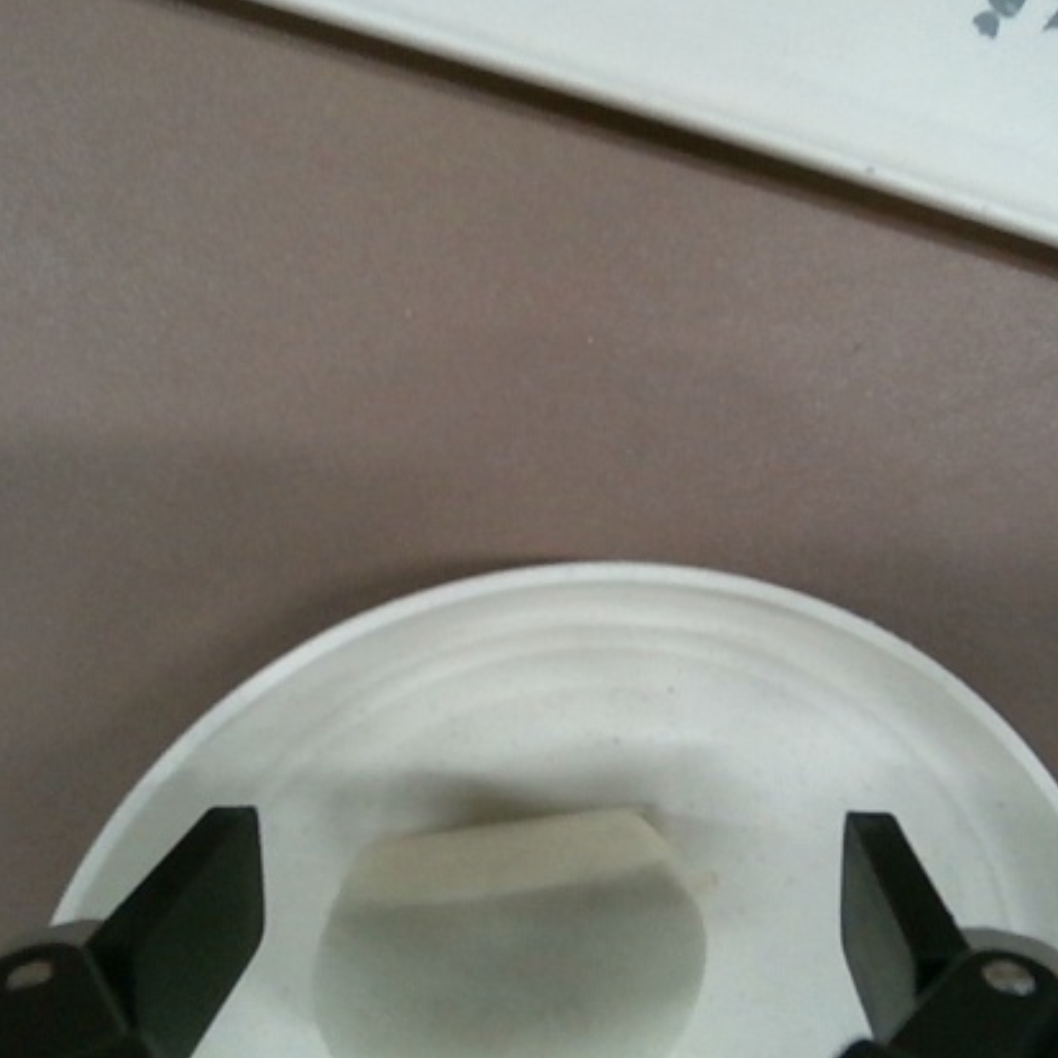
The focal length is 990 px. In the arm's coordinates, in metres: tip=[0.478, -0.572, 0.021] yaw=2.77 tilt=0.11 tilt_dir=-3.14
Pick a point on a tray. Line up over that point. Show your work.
Tray: at (811, 3)
Going straight down, the gripper lands at: (551, 870)
Offset right in the image: about 0.051 m
Offset up in the image: about 0.151 m
Image right, in the arm's axes = (cos(yaw), sin(yaw)) = (cos(2.77), sin(2.77)) = (-0.932, 0.363)
Image up, in the arm's axes = (-sin(yaw), cos(yaw)) = (-0.363, -0.932)
Move = offset right * image right + offset up * image up = 0.051 * (-0.932, 0.363) + 0.151 * (-0.363, -0.932) = (-0.102, -0.122) m
Goal = tip + move = (0.478, -0.572) + (-0.102, -0.122) = (0.376, -0.694) m
Length of the move = sqrt((-0.102)^2 + (-0.122)^2) = 0.159 m
Lined up to begin with (within 0.02 m)? 0.159 >= 0.02, so no
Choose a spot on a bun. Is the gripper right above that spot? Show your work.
Bun: at (517, 865)
Going straight down, the gripper lands at: (551, 870)
Offset right in the image: about -0.006 m
Offset up in the image: about 0.000 m
Image right, in the arm's axes = (cos(yaw), sin(yaw)) = (cos(2.77), sin(2.77)) = (-0.932, 0.363)
Image up, in the arm's axes = (-sin(yaw), cos(yaw)) = (-0.363, -0.932)
Move = offset right * image right + offset up * image up = -0.006 * (-0.932, 0.363) + 0.000 * (-0.363, -0.932) = (0.006, -0.002) m
Goal = tip + move = (0.478, -0.572) + (0.006, -0.002) = (0.484, -0.574) m
Length of the move = sqrt(0.006^2 + (-0.002)^2) = 0.006 m
Lined up (within 0.02 m)? 0.006 < 0.02, so yes
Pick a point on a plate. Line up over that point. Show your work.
Plate: at (913, 719)
Going straight down, the gripper lands at: (551, 870)
Offset right in the image: about 0.067 m
Offset up in the image: about 0.019 m
Image right, in the arm's axes = (cos(yaw), sin(yaw)) = (cos(2.77), sin(2.77)) = (-0.932, 0.363)
Image up, in the arm's axes = (-sin(yaw), cos(yaw)) = (-0.363, -0.932)
Move = offset right * image right + offset up * image up = 0.067 * (-0.932, 0.363) + 0.019 * (-0.363, -0.932) = (-0.069, 0.007) m
Goal = tip + move = (0.478, -0.572) + (-0.069, 0.007) = (0.409, -0.565) m
Length of the move = sqrt((-0.069)^2 + 0.007^2) = 0.069 m
Lined up to begin with (within 0.02 m)? 0.069 >= 0.02, so no
